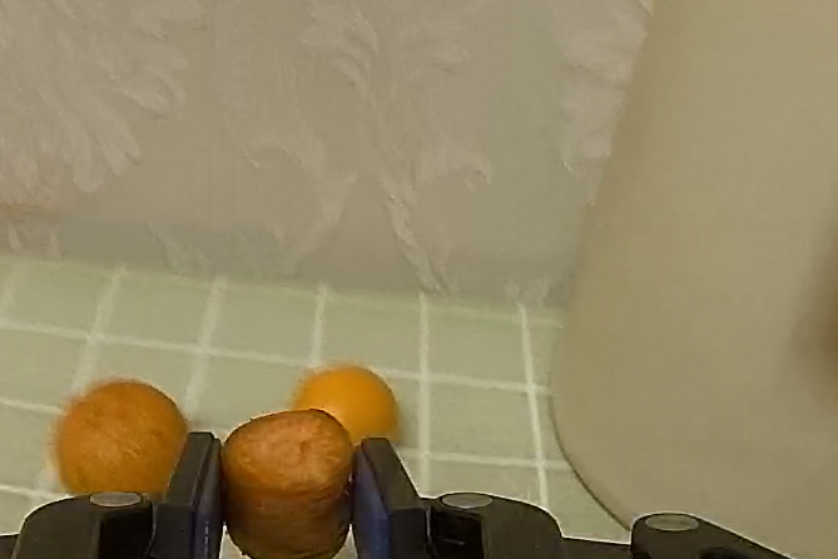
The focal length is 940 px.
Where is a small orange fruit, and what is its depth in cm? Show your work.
Location: (368, 395)
Endpoints: (310, 375), (396, 429)
Span in pixels = sqrt((396 - 310)^2 + (429 - 375)^2) = 102 px
True span ≈ 3.1 cm
Distance from the camera = focal length * true span / span in pixels = 940 * 3.1 / 102 = 28.6 cm
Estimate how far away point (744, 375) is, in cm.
20.0
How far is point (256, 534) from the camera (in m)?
0.123
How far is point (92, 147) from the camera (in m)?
0.343
